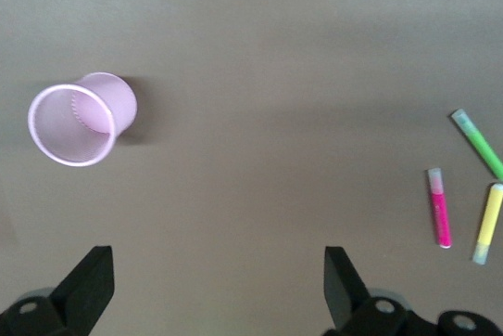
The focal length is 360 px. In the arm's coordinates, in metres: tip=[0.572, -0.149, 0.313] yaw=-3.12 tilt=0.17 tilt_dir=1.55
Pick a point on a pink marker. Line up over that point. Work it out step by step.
Pink marker: at (435, 179)
Where the gripper would land: (235, 118)
Offset right in the image ≈ 0.278 m
Offset up in the image ≈ -0.093 m
Image right, in the arm's axes = (cos(yaw), sin(yaw)) = (cos(-3.12), sin(-3.12)) = (-1.000, -0.022)
Image up, in the arm's axes = (-sin(yaw), cos(yaw)) = (0.022, -1.000)
Move = offset right × image right + offset up × image up = 0.278 × (-1.000, -0.022) + (-0.093) × (0.022, -1.000) = (-0.280, 0.087) m
Target = tip + move = (0.572, -0.149) + (-0.280, 0.087) = (0.292, -0.062) m
Length of the move = √((-0.280)² + 0.087²) = 0.293 m
Lined up before the move (within 0.02 m)? 0.293 ≥ 0.02, so no
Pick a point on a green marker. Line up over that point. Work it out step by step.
Green marker: at (459, 117)
Where the gripper would land: (235, 118)
Offset right in the image ≈ 0.296 m
Offset up in the image ≈ -0.003 m
Image right, in the arm's axes = (cos(yaw), sin(yaw)) = (cos(-3.12), sin(-3.12)) = (-1.000, -0.022)
Image up, in the arm's axes = (-sin(yaw), cos(yaw)) = (0.022, -1.000)
Move = offset right × image right + offset up × image up = 0.296 × (-1.000, -0.022) + (-0.003) × (0.022, -1.000) = (-0.296, -0.004) m
Target = tip + move = (0.572, -0.149) + (-0.296, -0.004) = (0.276, -0.153) m
Length of the move = √((-0.296)² + (-0.004)²) = 0.296 m
Lined up before the move (within 0.02 m)? 0.296 ≥ 0.02, so no
